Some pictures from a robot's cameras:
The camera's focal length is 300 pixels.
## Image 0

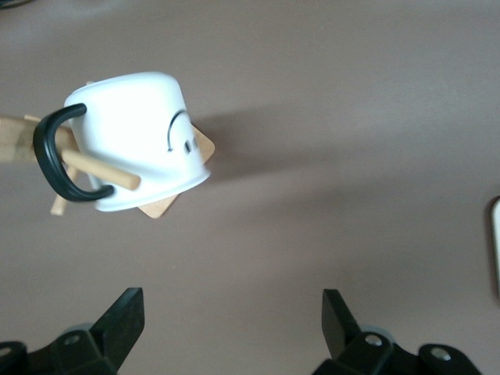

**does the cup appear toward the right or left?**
Left

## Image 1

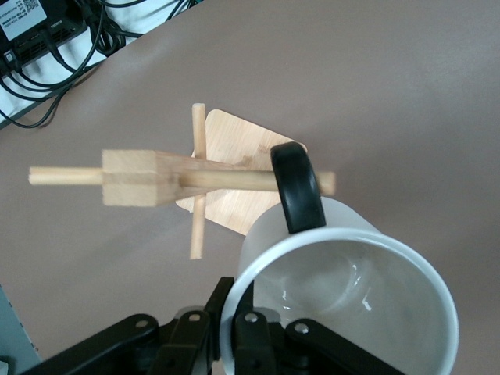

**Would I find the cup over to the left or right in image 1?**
Right

